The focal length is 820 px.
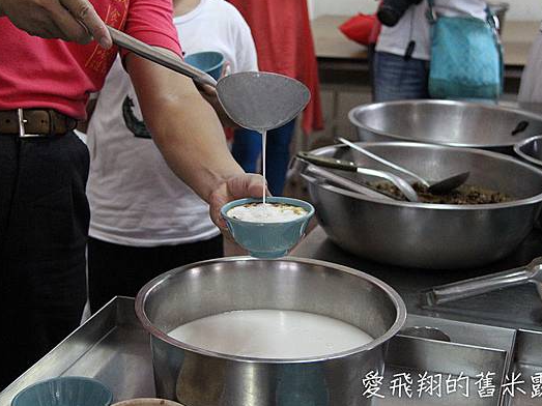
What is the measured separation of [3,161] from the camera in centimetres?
127

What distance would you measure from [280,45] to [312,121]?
1.90ft

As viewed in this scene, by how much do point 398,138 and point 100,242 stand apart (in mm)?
732

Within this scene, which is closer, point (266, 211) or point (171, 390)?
point (171, 390)

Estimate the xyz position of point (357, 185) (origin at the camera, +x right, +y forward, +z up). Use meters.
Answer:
(0.14, 1.37, 0.03)

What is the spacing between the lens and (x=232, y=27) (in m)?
1.95

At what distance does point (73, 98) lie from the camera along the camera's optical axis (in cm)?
135

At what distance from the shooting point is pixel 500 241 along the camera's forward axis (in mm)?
1308

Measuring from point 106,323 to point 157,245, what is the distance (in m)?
0.73

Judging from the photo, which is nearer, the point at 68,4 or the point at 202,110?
the point at 68,4

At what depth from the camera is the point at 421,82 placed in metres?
2.94

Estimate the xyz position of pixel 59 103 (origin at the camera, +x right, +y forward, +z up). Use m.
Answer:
(-0.34, 1.32, 0.16)

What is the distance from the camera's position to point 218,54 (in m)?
1.71

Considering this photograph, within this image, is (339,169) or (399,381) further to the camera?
(339,169)

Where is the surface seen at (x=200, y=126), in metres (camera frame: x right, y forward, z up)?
(-0.12, 1.34, 0.12)

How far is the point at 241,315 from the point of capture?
3.57ft

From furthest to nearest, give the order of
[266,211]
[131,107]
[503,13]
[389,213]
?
[503,13] > [131,107] > [389,213] > [266,211]

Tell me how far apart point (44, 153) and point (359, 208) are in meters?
0.51

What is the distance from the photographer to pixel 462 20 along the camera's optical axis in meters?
2.66

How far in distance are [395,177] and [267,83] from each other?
41 centimetres

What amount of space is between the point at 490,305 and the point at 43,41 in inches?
31.5

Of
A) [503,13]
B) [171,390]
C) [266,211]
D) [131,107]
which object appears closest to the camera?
[171,390]

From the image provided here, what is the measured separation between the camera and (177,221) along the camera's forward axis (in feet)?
6.04
